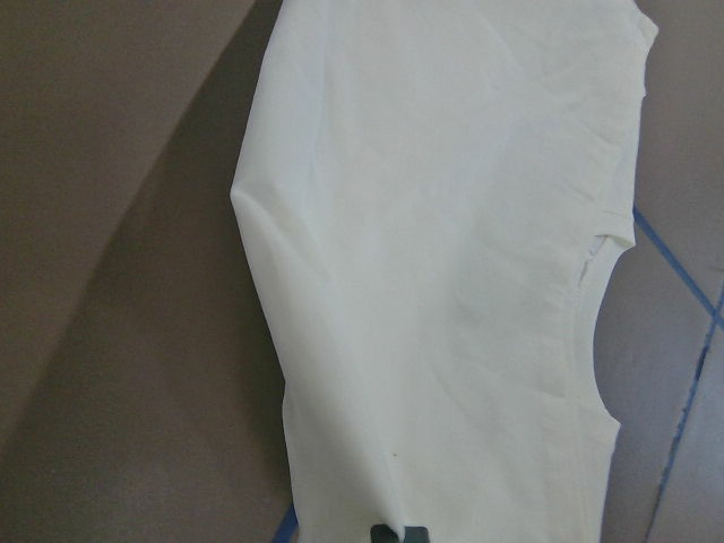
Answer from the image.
**Question:** Measured from the camera, is the point at x=318, y=82 farther than the point at x=699, y=208?
**Answer:** No

**Question:** Please determine whether the point at x=639, y=505 is closer to the camera than the point at x=451, y=493.
**Answer:** No

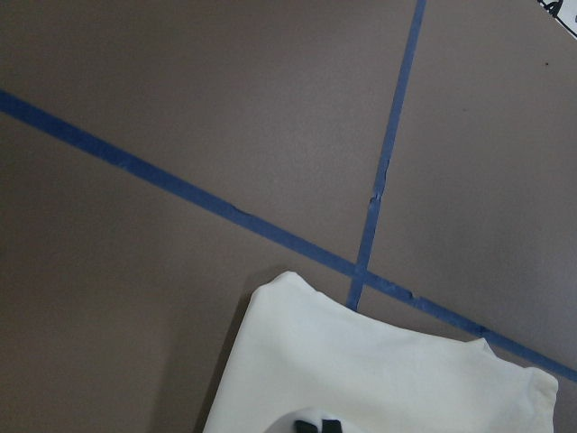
**Question:** Measured from the camera, is the point at x=317, y=32 farther than the point at x=205, y=226?
**Answer:** Yes

**Question:** Please determine whether the point at x=242, y=261 is closer to the camera than the point at x=52, y=392.
**Answer:** No

